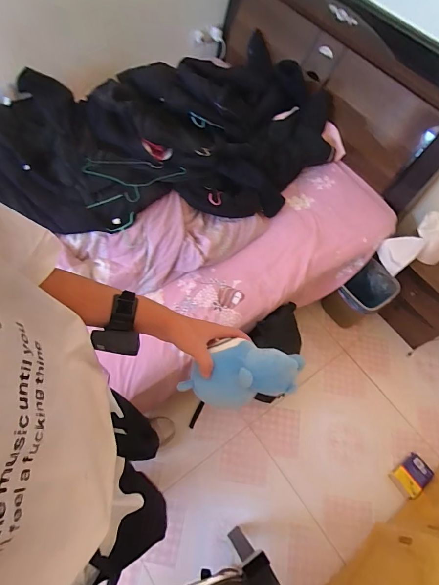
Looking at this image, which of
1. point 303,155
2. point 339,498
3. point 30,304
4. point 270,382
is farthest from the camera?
point 303,155

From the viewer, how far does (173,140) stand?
1230 millimetres

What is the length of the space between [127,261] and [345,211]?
956mm

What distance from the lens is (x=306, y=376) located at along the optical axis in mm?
1501

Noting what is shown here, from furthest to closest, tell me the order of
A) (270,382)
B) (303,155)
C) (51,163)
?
(303,155) → (51,163) → (270,382)

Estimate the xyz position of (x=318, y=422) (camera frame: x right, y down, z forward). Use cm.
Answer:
(42.9, 56.8, 146.4)

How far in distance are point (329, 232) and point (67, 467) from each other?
1.30 meters

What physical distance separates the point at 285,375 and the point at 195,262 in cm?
78.9

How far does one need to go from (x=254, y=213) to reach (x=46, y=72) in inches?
39.87

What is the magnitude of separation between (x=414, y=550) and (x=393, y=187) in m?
1.42

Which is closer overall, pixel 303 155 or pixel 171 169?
pixel 171 169

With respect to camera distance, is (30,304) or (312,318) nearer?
(30,304)

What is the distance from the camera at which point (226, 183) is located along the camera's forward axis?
133.5cm

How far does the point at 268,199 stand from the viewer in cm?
141.6

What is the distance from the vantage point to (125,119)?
1272 millimetres

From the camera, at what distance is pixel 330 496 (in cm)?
134.3

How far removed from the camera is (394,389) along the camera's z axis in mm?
1546

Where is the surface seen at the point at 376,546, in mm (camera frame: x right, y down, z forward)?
(509, 824, 1091)

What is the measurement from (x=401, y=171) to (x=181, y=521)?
170.7 cm

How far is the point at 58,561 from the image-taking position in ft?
1.27

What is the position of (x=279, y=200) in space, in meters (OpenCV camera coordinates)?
(0.258, -0.392, 1.437)

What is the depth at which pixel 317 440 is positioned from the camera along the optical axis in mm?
1433

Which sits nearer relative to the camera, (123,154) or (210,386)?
(210,386)
